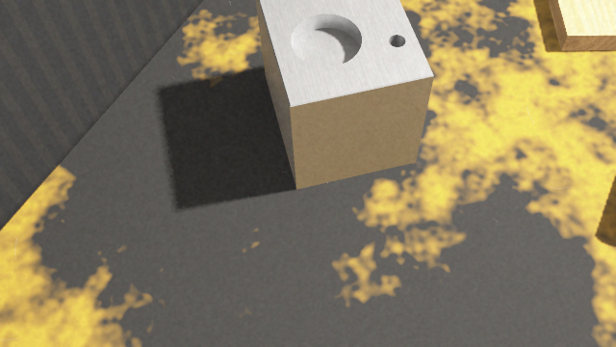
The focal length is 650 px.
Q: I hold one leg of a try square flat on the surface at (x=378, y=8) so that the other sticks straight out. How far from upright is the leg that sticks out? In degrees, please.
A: 0°
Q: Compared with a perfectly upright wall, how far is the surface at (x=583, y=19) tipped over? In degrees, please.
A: 90°
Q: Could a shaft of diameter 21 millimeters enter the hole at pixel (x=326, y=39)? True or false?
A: true
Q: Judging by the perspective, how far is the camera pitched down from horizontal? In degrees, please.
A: 59°
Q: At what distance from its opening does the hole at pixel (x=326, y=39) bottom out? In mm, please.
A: 9 millimeters
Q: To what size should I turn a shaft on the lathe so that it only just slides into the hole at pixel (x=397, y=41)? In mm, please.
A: 7 millimeters
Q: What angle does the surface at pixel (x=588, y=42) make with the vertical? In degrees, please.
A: 0°
